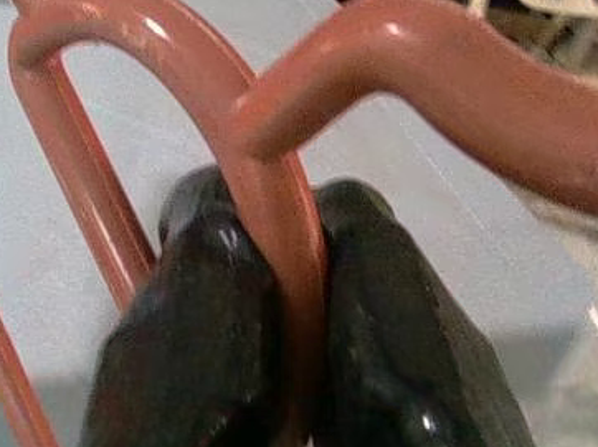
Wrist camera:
depth from camera for the point at column 90, row 137
In cm, please. Number only. 9.4
Depth reading at the point at column 0, row 266 (cm)? Number only. 20.9
Estimate how far from the lens the point at column 228, row 55 is. In cm, please. Number only. 6.8
Distance of the point at column 18, row 37 from camera < 10 cm? Return a boolean. True
From where this photo was taken, how far away is the point at column 313, row 401 (cm)? Number only. 7.4
Guess how far the point at column 364, row 289 is from the lens. In cm, please. Number only. 6.8
